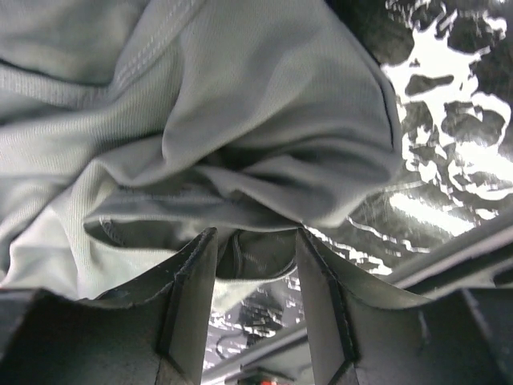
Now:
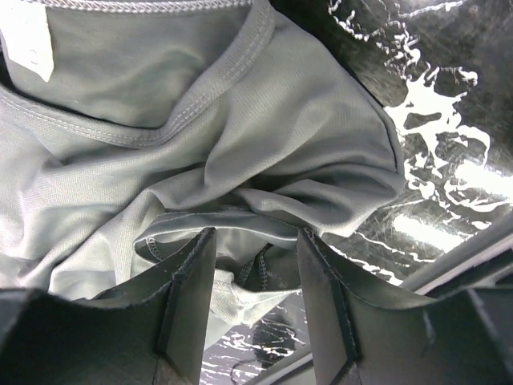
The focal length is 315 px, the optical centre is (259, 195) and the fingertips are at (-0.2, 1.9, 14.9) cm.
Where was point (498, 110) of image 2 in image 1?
out of view
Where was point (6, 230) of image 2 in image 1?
out of view
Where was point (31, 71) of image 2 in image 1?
out of view
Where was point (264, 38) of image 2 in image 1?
out of view
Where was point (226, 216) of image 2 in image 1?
[188, 202]
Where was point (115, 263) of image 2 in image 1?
[69, 241]
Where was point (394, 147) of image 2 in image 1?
[391, 119]
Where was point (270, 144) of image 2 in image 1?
[238, 110]
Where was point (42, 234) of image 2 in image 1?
out of view
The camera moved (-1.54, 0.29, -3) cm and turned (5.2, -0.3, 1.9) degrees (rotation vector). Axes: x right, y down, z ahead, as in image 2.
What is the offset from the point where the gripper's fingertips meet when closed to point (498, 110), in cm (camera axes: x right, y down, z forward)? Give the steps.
Match in image 1: out of view, so can't triangulate
Depth ≈ 15.0 cm
Right of the camera ≈ 11.6 cm
Down from the camera ≈ -4.1 cm
From the fingertips = (right, down, depth) − fingertips = (11.6, -4.1, 15.0) − (-0.2, 1.9, 14.9) = (11.8, -6.0, 0.1) cm
Between the fingers? no
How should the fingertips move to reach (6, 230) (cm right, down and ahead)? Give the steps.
Match in image 1: out of view, so can't triangulate
Depth ≈ 26.1 cm
Right of the camera ≈ -21.3 cm
Down from the camera ≈ 2.9 cm
From the fingertips = (right, down, depth) − fingertips = (-21.3, 2.9, 26.1) − (-0.2, 1.9, 14.9) = (-21.1, 1.0, 11.2) cm
Between the fingers? no
